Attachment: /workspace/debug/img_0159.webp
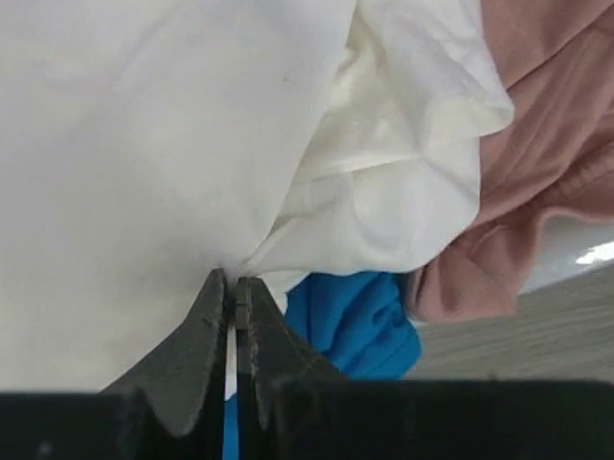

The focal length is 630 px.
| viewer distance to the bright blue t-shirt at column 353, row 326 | 193 millimetres. |
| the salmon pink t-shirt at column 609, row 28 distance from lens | 196 millimetres. |
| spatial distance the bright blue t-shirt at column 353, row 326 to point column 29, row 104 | 113 millimetres. |
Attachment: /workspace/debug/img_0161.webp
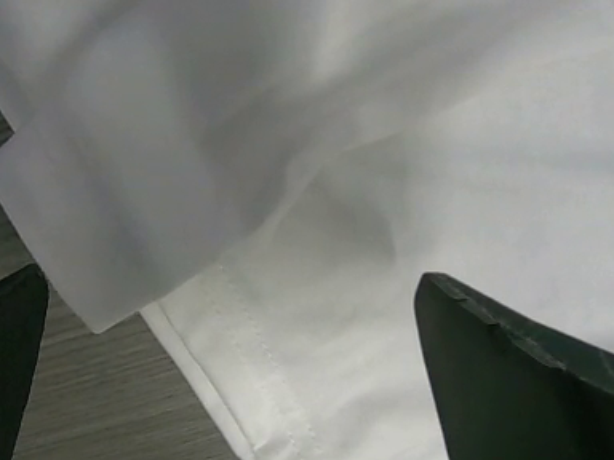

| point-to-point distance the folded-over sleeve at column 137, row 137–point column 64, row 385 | 82 millimetres. |
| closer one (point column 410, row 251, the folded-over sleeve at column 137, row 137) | The folded-over sleeve at column 137, row 137. |
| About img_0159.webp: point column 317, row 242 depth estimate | 160 millimetres. |
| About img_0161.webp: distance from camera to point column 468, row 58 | 139 millimetres. |
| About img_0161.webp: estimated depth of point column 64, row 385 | 176 millimetres. |
